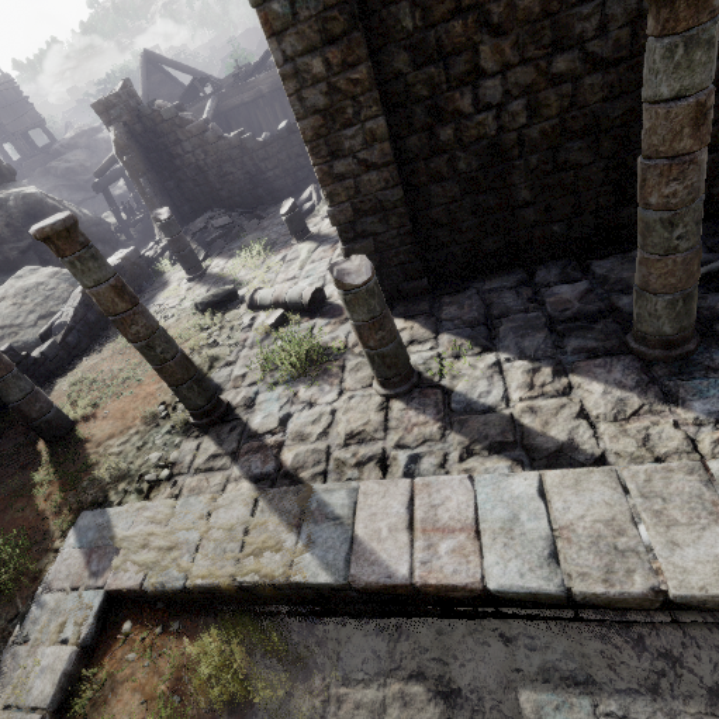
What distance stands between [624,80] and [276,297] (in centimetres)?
703

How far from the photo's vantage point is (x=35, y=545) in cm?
647

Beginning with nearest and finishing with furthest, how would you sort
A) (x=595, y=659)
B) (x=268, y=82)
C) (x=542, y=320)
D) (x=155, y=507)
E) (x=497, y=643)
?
(x=595, y=659)
(x=497, y=643)
(x=155, y=507)
(x=542, y=320)
(x=268, y=82)

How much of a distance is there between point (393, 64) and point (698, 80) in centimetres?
399

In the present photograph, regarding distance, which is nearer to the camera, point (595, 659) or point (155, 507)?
point (595, 659)

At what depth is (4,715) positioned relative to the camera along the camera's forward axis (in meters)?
4.64

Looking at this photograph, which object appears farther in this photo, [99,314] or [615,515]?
[99,314]

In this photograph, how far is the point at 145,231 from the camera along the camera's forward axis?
24680mm

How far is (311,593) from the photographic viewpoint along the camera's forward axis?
192 inches

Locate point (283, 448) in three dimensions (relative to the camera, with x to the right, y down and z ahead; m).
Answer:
(-1.19, 1.37, 6.80)

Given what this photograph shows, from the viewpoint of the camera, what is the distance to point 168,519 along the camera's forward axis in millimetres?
5900

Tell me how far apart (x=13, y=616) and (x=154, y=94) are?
2729cm

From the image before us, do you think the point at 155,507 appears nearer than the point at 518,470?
No

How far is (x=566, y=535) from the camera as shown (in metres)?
4.29

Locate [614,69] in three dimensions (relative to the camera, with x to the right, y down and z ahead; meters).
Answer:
(3.48, -3.99, 6.64)

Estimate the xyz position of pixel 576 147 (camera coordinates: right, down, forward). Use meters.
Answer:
(3.28, -3.24, 7.28)

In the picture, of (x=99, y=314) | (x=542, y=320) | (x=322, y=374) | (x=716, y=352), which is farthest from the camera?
(x=99, y=314)

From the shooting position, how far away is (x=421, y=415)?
6444 mm

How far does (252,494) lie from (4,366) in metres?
5.64

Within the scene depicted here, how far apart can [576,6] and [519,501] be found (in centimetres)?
633

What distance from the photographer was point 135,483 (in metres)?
7.12

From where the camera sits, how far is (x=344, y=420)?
687cm

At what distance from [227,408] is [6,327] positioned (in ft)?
34.9
